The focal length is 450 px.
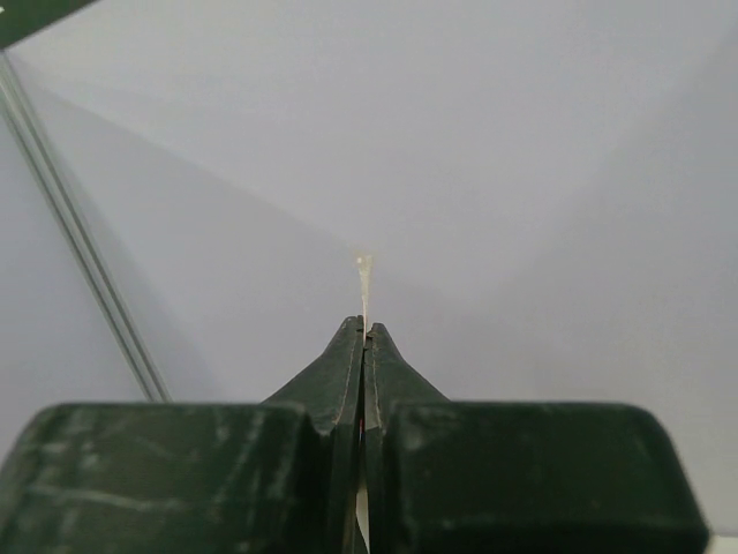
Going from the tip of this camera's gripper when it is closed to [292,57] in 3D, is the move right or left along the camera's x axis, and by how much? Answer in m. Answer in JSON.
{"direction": "left", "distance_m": 0.099}

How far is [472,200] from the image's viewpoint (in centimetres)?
57.7

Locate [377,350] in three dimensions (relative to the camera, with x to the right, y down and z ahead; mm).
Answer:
(2, 18, 112)

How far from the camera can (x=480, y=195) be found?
0.572 metres

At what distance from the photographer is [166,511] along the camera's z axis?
29 millimetres

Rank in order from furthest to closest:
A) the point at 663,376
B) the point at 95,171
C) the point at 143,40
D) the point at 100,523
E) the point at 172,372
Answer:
1. the point at 172,372
2. the point at 95,171
3. the point at 143,40
4. the point at 663,376
5. the point at 100,523

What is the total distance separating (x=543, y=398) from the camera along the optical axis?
2.123 ft

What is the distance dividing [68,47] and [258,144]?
13.39 inches

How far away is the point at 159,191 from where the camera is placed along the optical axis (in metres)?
0.717

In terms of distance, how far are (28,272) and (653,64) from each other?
899 millimetres

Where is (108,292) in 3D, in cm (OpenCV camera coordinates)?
(-47.5, 2.9, 81.2)

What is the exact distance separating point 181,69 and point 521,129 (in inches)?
18.63

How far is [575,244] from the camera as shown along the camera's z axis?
55.4 centimetres

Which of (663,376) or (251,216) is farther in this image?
(251,216)

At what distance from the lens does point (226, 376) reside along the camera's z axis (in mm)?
826

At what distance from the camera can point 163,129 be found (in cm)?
67.6

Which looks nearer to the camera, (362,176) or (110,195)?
(362,176)

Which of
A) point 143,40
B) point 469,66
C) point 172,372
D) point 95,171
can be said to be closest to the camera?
point 469,66

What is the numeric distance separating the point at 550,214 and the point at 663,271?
0.148 m

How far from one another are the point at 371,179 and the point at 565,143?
0.242m

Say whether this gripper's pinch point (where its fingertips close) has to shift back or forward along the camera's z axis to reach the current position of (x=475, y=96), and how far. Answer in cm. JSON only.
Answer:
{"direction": "forward", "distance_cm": 38.6}

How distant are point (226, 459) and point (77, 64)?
85.1 cm

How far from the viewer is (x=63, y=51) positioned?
67.9 cm

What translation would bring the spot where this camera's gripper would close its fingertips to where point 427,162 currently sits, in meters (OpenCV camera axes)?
(0.075, -0.164, 0.428)

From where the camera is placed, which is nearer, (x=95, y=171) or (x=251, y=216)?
(x=251, y=216)

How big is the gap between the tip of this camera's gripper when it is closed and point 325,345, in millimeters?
590

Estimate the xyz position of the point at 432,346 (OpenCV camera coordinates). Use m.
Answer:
(0.092, 0.104, 0.669)
